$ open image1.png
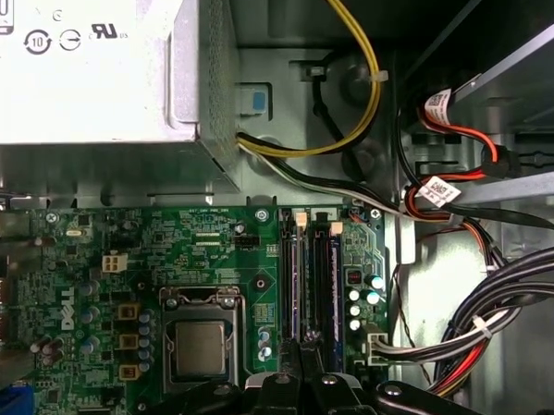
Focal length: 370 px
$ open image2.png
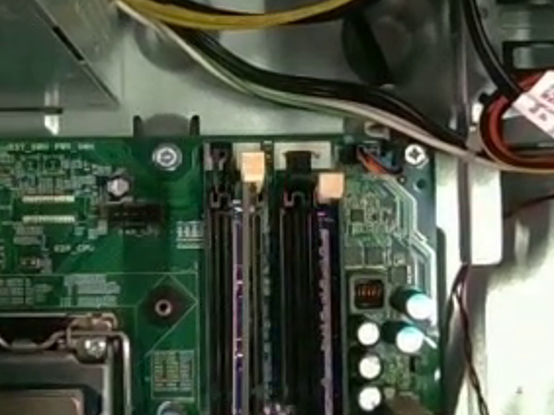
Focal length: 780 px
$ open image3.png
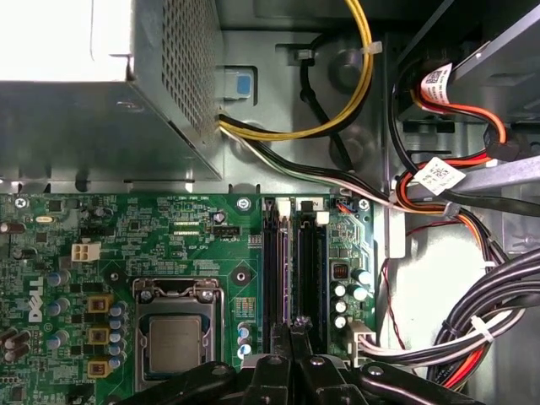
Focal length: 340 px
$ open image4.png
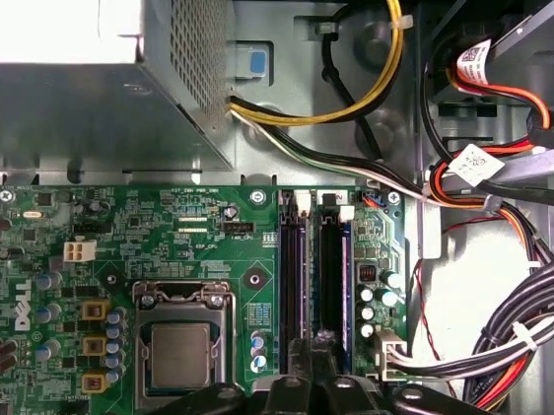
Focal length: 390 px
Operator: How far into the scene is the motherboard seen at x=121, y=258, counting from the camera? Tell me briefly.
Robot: Depth: 20.8cm.
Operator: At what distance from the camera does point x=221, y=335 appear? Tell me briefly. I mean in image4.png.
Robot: Approximately 20.2cm.
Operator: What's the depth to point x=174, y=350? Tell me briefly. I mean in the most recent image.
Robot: Looks like 20.1cm.
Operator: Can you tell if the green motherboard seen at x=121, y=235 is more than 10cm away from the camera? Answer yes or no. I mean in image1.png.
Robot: yes
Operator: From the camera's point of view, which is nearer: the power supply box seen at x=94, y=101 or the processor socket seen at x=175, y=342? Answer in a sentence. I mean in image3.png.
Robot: That would be the power supply box.
